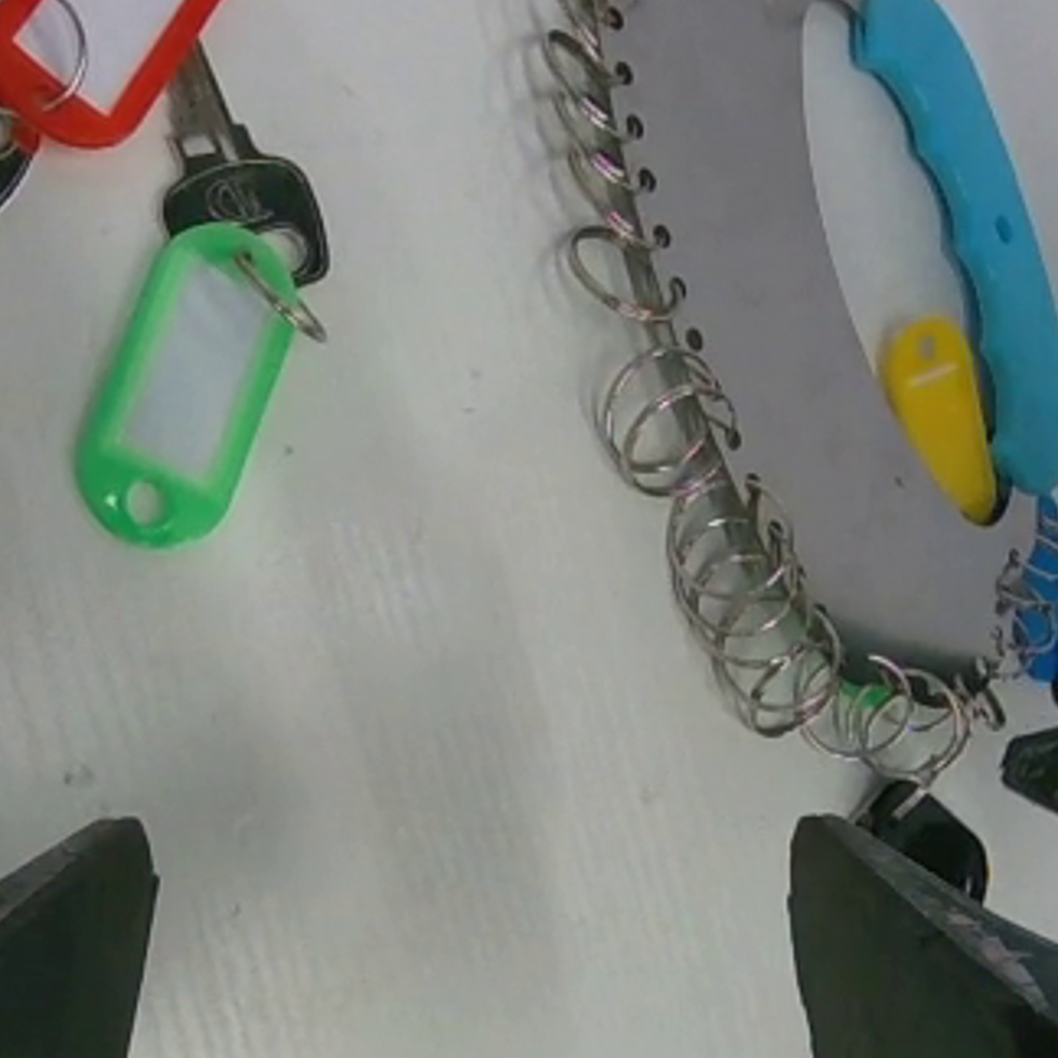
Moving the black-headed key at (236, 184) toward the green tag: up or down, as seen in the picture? down
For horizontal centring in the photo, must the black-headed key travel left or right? right
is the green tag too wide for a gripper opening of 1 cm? yes
